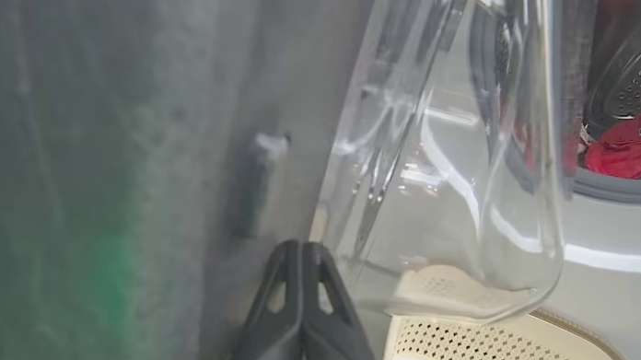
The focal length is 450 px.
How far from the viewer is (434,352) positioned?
1.861ft

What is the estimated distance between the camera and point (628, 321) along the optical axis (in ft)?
1.603

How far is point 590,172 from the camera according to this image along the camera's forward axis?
44.6 cm

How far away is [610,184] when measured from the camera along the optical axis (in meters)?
0.442

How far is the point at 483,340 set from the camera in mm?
549

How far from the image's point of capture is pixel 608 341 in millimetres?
510

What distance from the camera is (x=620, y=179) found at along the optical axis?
1.435ft

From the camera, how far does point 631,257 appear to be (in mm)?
463

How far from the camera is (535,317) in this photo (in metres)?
0.523

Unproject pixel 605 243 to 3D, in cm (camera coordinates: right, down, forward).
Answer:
(29.0, 6.5, 46.9)
